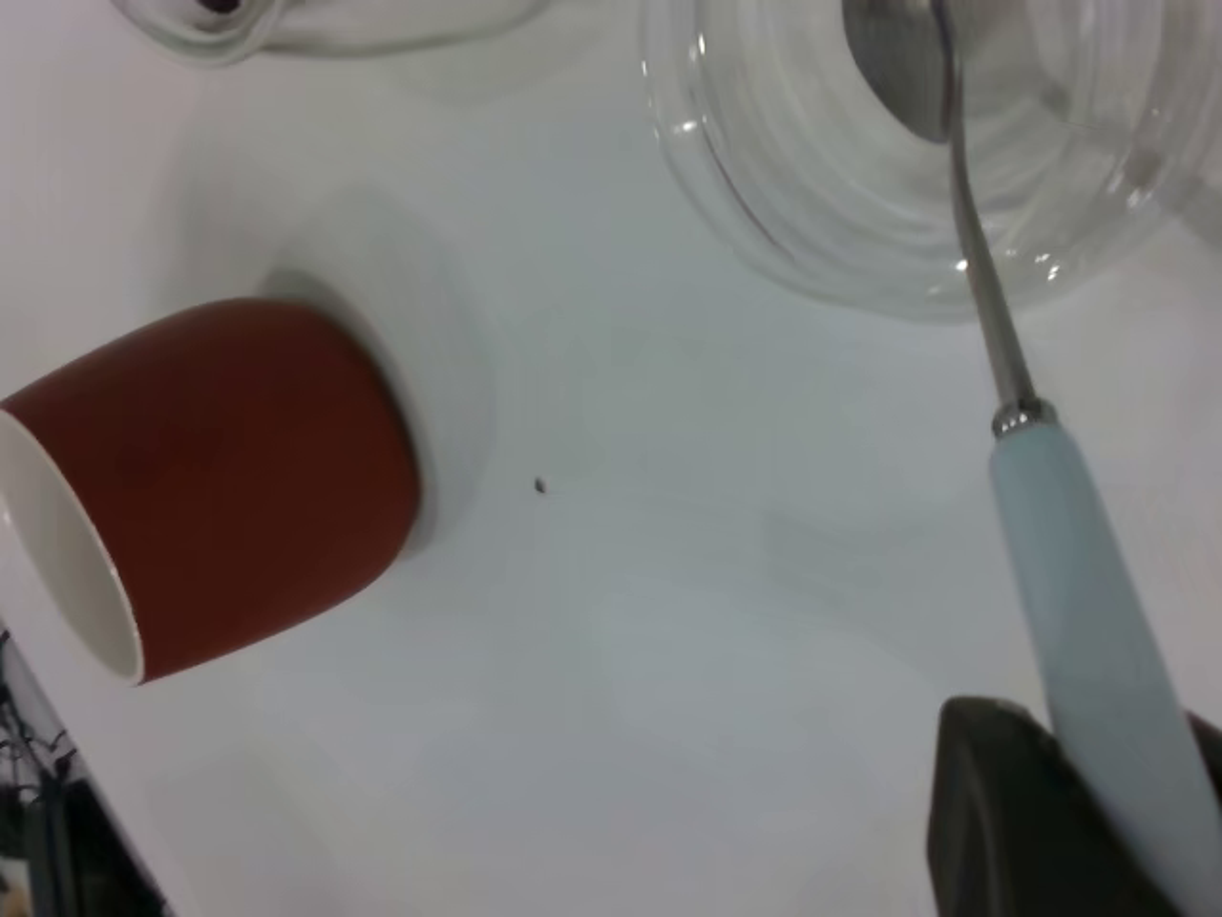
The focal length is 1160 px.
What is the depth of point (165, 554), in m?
0.279
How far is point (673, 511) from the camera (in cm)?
26.2
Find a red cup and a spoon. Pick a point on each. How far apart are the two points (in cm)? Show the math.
Red cup: at (210, 478), depth ≈ 28.6 cm
Spoon: at (1117, 717), depth ≈ 10.4 cm
Offset across the image ≈ 14.3 cm
Depth offset = 28.6 − 10.4 = 18.2 cm
Distance = √(offset across the image² + depth offset²) = √(14.3² + 18.2²) = 23.1 cm
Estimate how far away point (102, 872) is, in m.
1.291
